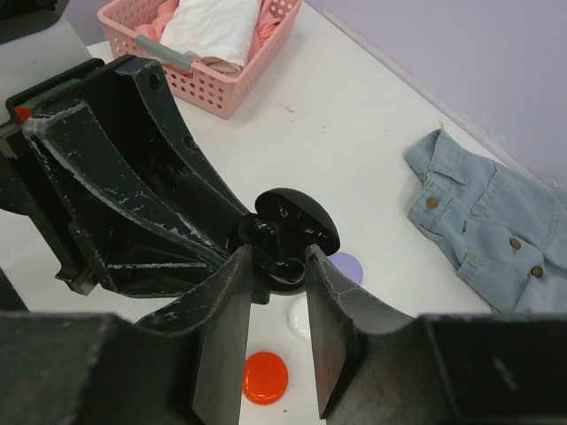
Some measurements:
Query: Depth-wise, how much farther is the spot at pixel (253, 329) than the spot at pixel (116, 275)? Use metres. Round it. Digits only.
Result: 0.21
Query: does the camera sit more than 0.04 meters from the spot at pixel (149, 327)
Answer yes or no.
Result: yes
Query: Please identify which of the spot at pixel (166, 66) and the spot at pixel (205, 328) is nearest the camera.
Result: spot at pixel (205, 328)
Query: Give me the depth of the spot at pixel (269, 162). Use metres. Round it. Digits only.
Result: 0.50
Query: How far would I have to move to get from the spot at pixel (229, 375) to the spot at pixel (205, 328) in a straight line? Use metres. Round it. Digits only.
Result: 0.02
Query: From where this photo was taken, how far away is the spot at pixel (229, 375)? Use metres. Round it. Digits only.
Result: 0.08
